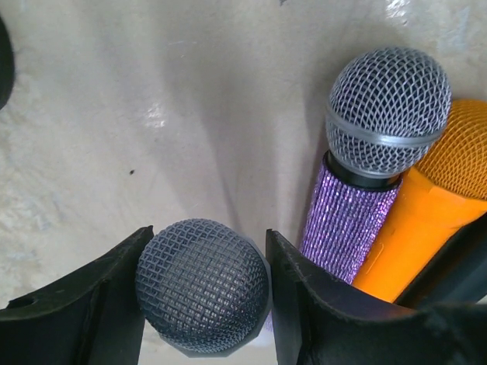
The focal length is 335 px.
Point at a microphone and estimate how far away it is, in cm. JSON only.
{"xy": [202, 286], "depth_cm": 10.5}
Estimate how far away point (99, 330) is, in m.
0.080
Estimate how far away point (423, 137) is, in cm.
13.1
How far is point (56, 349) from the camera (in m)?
0.060
